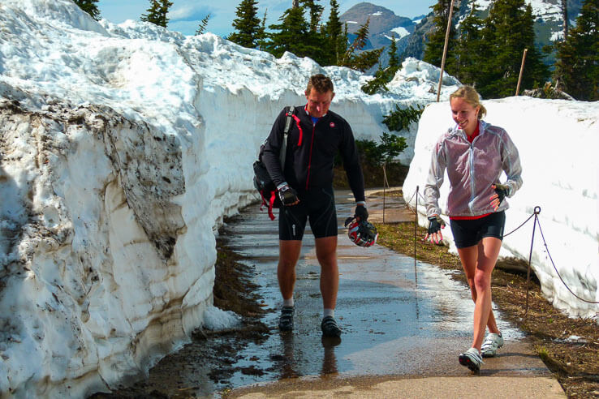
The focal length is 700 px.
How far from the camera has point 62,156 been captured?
11.7 feet

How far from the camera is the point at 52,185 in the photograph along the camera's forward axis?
11.4ft

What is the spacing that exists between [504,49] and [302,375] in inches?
1818

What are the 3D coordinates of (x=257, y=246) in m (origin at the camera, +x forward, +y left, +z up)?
(9.46, 0.56, -0.63)

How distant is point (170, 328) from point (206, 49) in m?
18.2

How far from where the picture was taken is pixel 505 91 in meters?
44.9

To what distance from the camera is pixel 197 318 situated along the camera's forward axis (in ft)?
16.7

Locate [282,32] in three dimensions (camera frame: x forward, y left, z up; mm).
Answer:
(34406, 815, 8170)

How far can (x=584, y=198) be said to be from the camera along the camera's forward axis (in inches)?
225

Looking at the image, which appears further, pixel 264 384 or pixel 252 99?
pixel 252 99

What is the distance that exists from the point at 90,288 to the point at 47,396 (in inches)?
23.7

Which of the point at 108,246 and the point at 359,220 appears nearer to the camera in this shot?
the point at 108,246

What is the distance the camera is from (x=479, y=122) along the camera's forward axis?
15.3 ft

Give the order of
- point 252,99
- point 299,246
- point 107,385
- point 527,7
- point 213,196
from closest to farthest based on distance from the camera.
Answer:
point 107,385 < point 299,246 < point 213,196 < point 252,99 < point 527,7

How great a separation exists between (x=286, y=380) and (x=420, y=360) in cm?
94

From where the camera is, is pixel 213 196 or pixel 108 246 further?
pixel 213 196

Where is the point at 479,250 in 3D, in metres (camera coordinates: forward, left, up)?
(4.54, -1.16, -0.33)

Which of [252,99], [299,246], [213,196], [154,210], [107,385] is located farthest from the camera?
[252,99]

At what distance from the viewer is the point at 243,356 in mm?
4609

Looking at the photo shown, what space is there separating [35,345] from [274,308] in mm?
3137

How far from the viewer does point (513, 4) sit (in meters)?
47.8

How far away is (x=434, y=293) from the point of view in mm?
6535

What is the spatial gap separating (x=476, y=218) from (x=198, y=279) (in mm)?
1956
